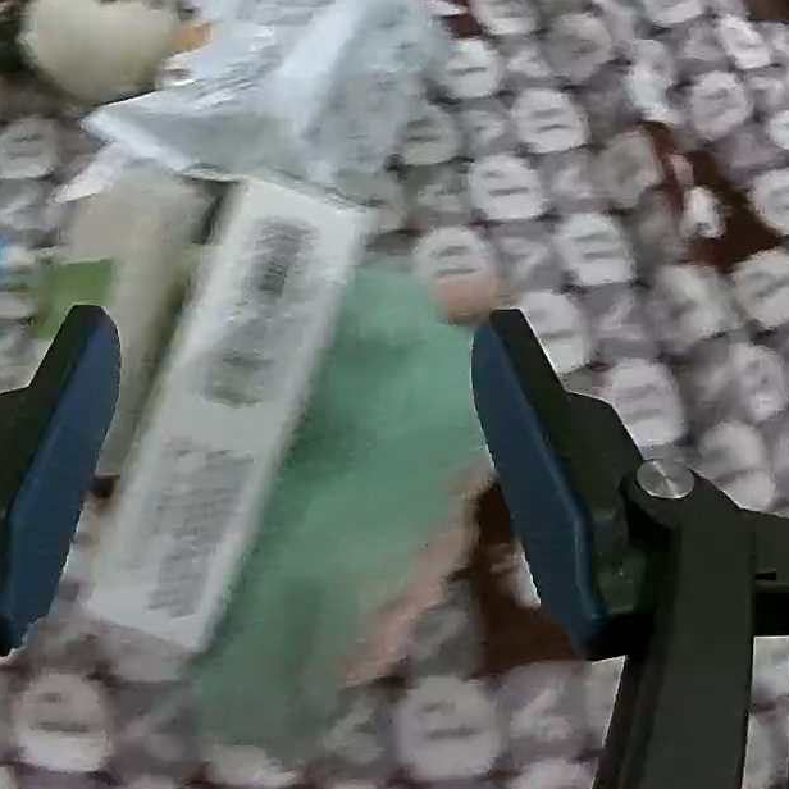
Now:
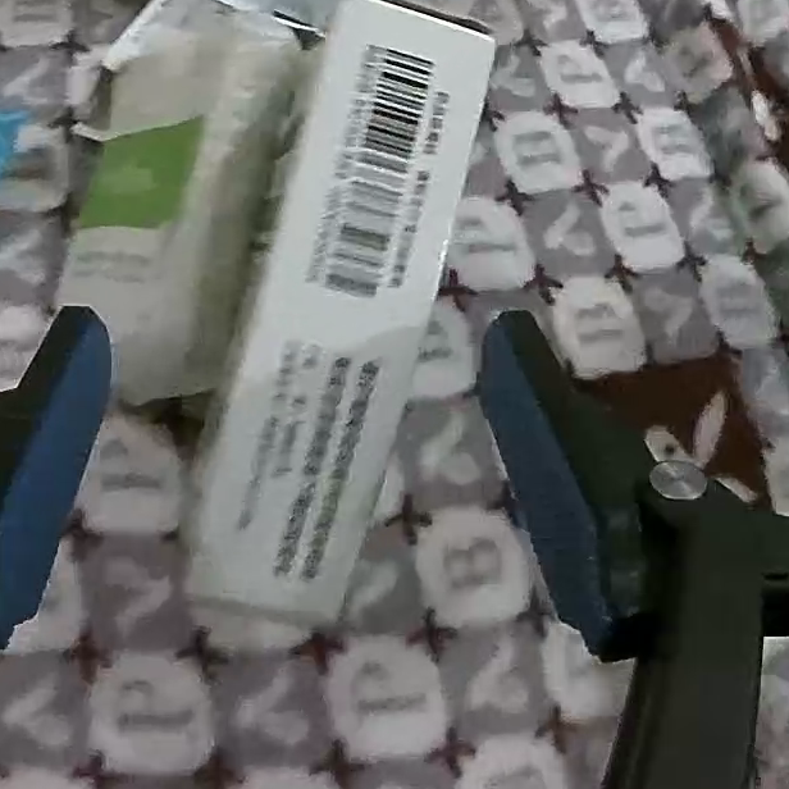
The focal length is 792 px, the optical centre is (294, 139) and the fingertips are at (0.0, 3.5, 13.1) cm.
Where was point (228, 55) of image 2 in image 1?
[143, 209]
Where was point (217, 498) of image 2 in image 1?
[116, 553]
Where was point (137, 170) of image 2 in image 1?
[75, 294]
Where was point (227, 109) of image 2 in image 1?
[131, 251]
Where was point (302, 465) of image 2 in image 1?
[178, 530]
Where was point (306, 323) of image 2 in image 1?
[195, 426]
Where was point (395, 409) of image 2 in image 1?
[266, 488]
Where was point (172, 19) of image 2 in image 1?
[115, 168]
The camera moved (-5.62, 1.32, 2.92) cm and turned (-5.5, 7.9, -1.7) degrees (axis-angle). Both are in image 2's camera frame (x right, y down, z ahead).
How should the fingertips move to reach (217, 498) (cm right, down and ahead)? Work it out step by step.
In image 1: (116, 553)
Lens distortion: too large to triangulate
Estimated depth ≈ 11.2 cm
Right of the camera ≈ -1.2 cm
Down from the camera ≈ 5.5 cm
Offset = (right, down, depth) − fingertips = (-1.2, 5.5, 11.2) − (0.0, 3.5, 13.1) = (-1.2, 2.0, -1.9) cm
Is that point where the fingertips would close? maybe
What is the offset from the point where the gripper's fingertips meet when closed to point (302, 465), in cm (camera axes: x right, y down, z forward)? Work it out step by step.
In image 1: (178, 530)
Lens distortion: too large to triangulate
Estimated depth ≈ 11.4 cm
Right of the camera ≈ 0.1 cm
Down from the camera ≈ 5.0 cm
Offset = (right, down, depth) − fingertips = (0.1, 5.0, 11.4) − (0.0, 3.5, 13.1) = (0.1, 1.5, -1.7) cm
Is that point where the fingertips would close? maybe
